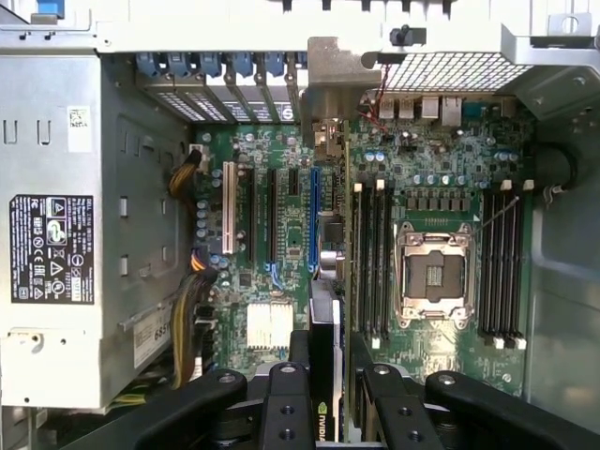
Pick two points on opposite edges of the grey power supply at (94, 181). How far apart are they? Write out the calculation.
Actual size ≈ 20.7 cm
Edges: (94, 56), (94, 407)
Size in pixels = 407 − 56 = 351 px
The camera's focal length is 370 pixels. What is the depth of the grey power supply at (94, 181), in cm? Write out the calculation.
Depth = focal length × actual size / size in pixels = 370 × 20.7 / 351 = 21.8 cm
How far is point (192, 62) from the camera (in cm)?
23.7
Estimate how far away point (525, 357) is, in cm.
35.5
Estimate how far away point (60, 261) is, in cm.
21.6
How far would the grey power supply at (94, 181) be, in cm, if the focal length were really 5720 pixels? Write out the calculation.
Depth = focal length × actual size / size in pixels = 5720 × 20.7 / 351 = 337.3 cm
